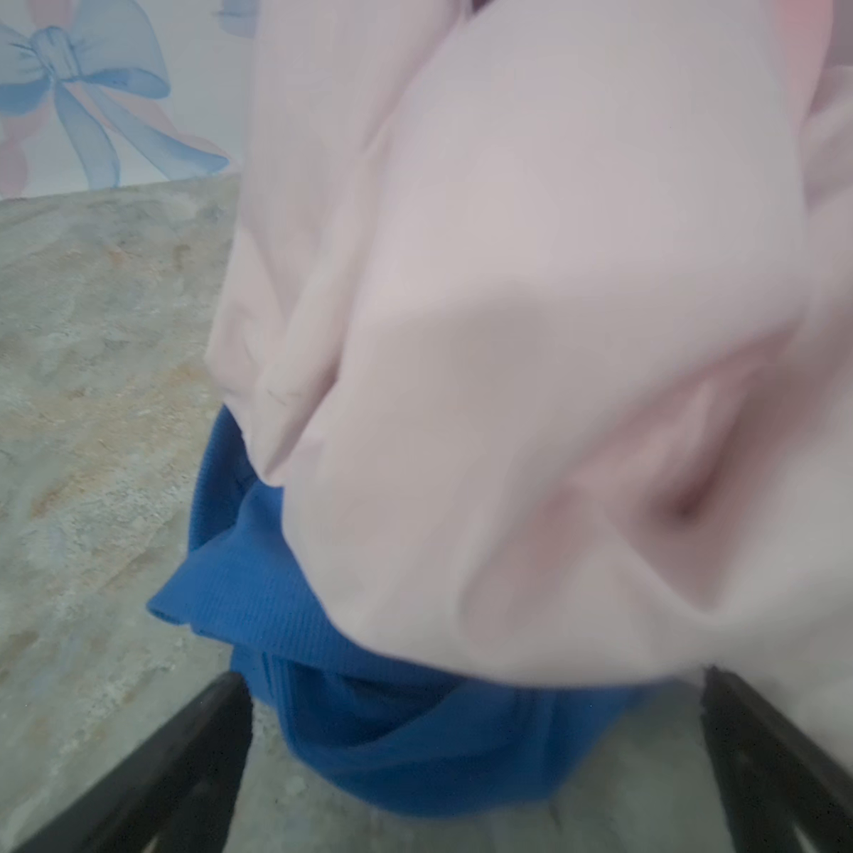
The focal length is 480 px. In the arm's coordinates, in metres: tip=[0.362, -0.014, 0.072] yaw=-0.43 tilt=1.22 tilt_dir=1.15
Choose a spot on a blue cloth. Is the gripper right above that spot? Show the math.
Blue cloth: at (436, 744)
Where the gripper would land: (484, 743)
Offset right in the image ≈ -0.012 m
Offset up in the image ≈ 0.000 m
Image right, in the arm's axes = (cos(yaw), sin(yaw)) = (cos(-0.43), sin(-0.43)) = (0.909, -0.417)
Image up, in the arm's axes = (-sin(yaw), cos(yaw)) = (0.417, 0.909)
Move = offset right · image right + offset up · image up = -0.012 · (0.909, -0.417) + 0.000 · (0.417, 0.909) = (-0.011, 0.005) m
Goal = tip + move = (0.362, -0.014) + (-0.011, 0.005) = (0.351, -0.009) m
Distance to move = √((-0.011)² + 0.005²) = 0.012 m
Lined up (within 0.02 m)? 0.012 < 0.02, so yes
